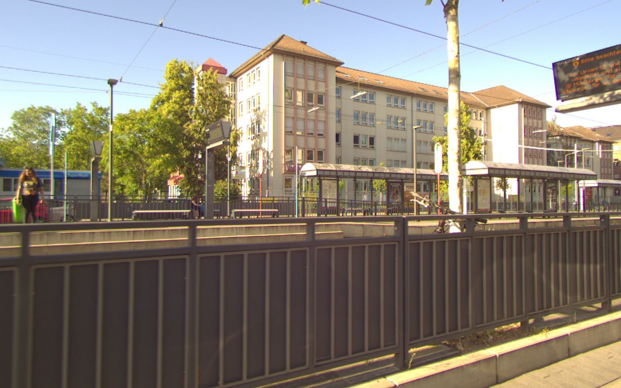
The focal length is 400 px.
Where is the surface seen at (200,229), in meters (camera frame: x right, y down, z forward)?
(-3.25, 1.00, 11.72)

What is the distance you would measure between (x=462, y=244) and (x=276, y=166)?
4208 cm

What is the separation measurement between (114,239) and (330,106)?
134ft

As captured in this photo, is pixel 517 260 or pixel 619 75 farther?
pixel 619 75

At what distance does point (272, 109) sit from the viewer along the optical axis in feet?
146

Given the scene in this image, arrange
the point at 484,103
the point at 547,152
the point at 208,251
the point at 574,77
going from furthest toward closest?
1. the point at 547,152
2. the point at 484,103
3. the point at 208,251
4. the point at 574,77

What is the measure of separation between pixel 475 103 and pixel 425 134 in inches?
562

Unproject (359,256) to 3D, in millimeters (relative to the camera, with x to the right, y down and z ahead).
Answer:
(1108, 1381, 9356)

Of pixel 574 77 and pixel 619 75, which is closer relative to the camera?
pixel 619 75

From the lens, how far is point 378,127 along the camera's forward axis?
60439 mm

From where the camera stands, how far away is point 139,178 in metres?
38.8

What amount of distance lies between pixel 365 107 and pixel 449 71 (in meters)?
57.2

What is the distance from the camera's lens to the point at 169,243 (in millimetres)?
11092

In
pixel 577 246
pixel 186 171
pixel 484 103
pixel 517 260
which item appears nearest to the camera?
pixel 517 260

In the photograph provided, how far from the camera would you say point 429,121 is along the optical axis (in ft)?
225

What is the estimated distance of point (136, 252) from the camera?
9.62 m

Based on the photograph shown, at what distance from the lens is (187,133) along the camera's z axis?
137ft

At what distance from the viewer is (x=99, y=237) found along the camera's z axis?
33.6 feet

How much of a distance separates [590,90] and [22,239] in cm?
1220

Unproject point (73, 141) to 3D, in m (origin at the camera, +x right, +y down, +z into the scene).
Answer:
(-42.55, -8.99, 69.54)

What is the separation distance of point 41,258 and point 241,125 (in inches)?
1727

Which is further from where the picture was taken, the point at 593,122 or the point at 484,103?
the point at 484,103

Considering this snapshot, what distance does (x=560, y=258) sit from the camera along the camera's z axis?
3876 mm
